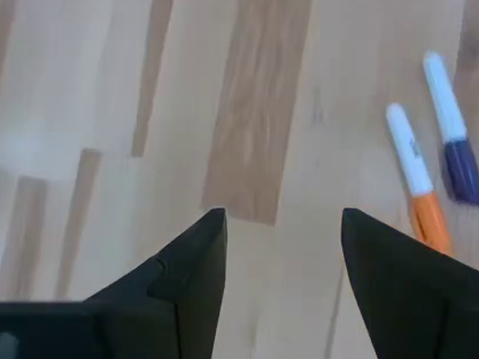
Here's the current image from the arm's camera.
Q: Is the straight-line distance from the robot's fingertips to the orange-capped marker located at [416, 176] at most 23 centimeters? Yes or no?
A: Yes.
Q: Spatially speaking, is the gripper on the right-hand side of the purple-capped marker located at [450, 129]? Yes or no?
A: No.
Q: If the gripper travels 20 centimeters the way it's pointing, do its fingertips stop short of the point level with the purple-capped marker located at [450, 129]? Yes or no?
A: No.
